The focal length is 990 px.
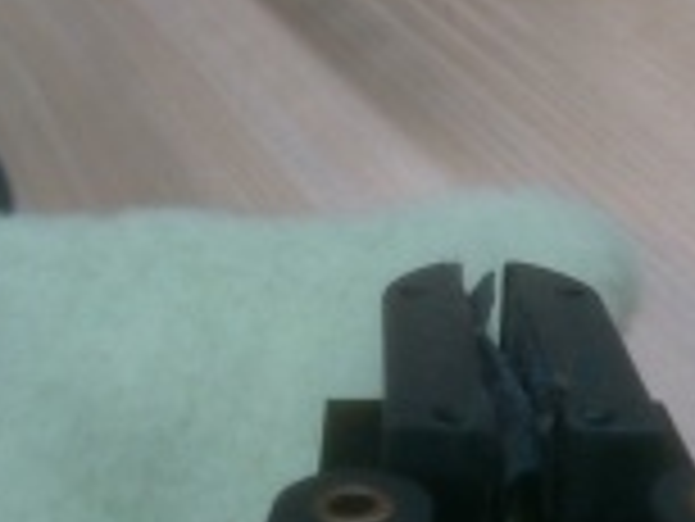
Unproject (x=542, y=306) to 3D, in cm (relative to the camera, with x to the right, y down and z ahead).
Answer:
(1.9, 0.4, 9.3)

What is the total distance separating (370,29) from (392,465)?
0.474ft

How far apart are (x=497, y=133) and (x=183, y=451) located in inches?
3.76

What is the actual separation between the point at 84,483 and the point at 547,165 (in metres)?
0.100

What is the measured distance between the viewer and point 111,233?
0.450ft

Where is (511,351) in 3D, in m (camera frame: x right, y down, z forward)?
(0.016, 0.009, 0.094)

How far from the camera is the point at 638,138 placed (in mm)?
172

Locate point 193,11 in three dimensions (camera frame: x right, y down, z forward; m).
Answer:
(-0.034, -0.055, 0.222)

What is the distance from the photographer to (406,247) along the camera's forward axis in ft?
0.404

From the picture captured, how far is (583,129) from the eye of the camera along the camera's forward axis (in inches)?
6.96

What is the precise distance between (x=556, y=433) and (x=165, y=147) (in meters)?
0.141

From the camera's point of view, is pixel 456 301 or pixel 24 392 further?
pixel 24 392

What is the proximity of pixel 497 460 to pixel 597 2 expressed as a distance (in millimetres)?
139

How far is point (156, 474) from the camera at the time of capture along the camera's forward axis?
0.110m

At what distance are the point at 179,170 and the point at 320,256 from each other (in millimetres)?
79

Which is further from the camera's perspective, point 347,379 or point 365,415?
point 347,379

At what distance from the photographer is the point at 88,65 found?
8.71 inches

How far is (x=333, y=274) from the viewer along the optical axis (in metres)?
0.123

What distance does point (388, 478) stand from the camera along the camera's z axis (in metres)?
0.071

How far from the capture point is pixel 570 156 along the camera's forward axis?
17.4 centimetres
